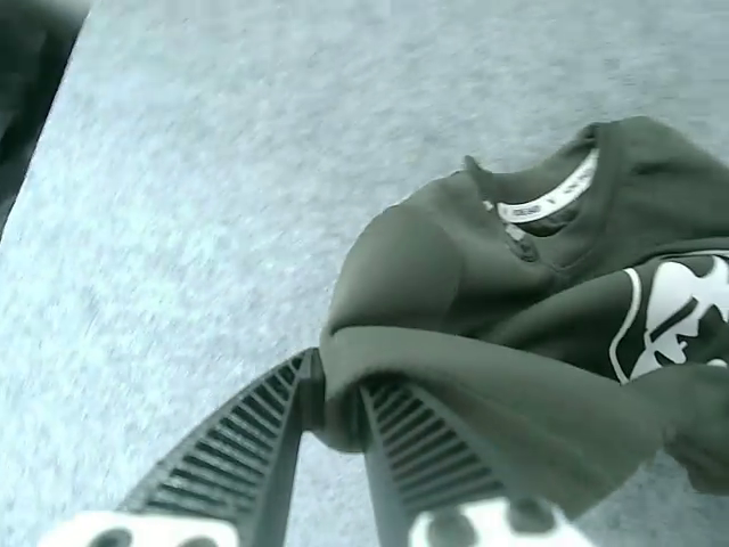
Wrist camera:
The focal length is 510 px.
From where the picture was taken, pixel column 21, row 156 is about 44 centimeters away.
The distance between the lens and pixel column 260, row 356 is 34 centimeters.
From the viewpoint of this photo, pixel column 120, row 402 is 35 centimeters away.
